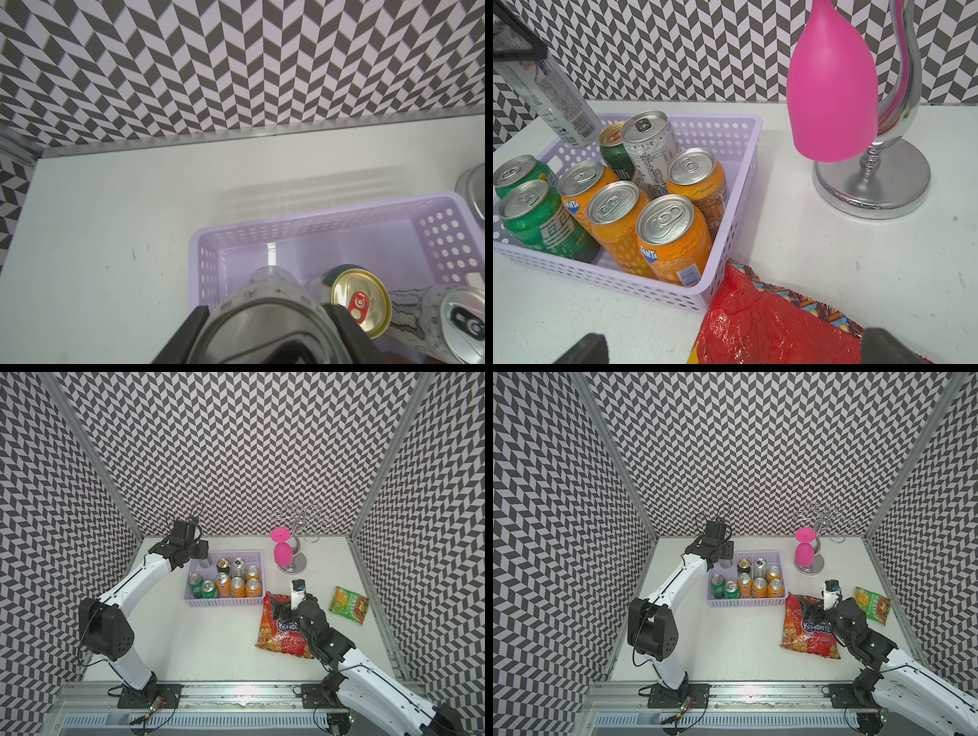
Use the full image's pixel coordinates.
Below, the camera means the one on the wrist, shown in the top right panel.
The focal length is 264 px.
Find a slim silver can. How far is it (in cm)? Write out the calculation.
Position in the image: (651, 147)
Edge pixels: (631, 162), (677, 144)
Apparent size = √((677 − 631)² + (162 − 144)²) = 49 px
Real size ≈ 5.5 cm
Distance = focal length × real size ÷ apparent size = 264 × 5.5 ÷ 49 = 29.6 cm
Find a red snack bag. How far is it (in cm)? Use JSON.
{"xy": [770, 350], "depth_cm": 22.3}
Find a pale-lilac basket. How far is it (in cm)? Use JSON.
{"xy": [582, 269], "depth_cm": 27.1}
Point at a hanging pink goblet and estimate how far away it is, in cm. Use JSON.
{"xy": [831, 97], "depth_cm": 21.6}
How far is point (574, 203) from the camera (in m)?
0.291
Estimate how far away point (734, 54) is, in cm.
51.8
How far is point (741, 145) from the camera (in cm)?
40.5
